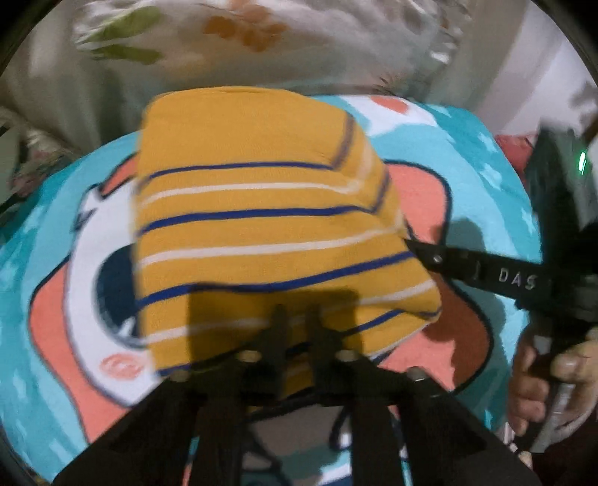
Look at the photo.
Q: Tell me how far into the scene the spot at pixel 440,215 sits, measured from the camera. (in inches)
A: 8.0 inches
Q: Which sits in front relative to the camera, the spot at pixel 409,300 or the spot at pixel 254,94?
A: The spot at pixel 409,300
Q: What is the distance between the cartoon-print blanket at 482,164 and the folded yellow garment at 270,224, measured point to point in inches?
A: 13.7 inches
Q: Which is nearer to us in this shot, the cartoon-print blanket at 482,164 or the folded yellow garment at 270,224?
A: The folded yellow garment
